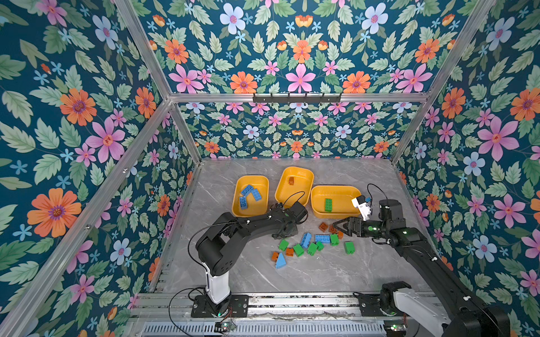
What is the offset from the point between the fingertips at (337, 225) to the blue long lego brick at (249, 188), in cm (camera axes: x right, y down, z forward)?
-38.4, -12.7, 28.4
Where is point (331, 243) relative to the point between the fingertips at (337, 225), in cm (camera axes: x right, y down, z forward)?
0.0, 10.3, 10.7
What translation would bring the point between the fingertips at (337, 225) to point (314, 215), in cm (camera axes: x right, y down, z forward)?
-6.2, 0.0, 19.1
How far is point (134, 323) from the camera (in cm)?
72.9
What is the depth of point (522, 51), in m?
0.59
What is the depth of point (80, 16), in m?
0.57
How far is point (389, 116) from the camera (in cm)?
104.2
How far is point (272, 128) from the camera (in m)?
1.10
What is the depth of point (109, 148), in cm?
66.2
